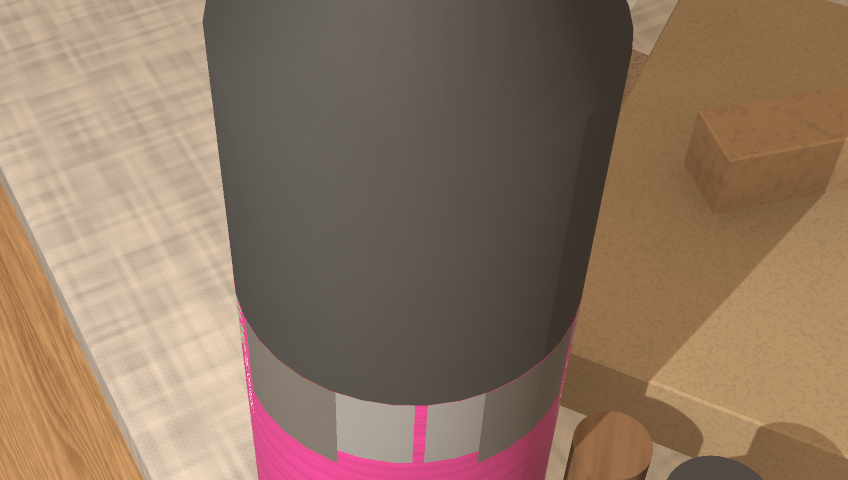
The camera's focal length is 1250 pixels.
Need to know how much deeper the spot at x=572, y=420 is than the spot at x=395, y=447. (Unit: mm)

170mm

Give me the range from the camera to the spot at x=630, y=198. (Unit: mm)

442mm

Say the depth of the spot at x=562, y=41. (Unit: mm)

230mm

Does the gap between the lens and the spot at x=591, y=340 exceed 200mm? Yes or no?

Yes

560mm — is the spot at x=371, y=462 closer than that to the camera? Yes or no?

Yes

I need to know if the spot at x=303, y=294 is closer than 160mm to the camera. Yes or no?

No

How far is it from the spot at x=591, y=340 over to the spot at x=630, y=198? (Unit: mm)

66mm

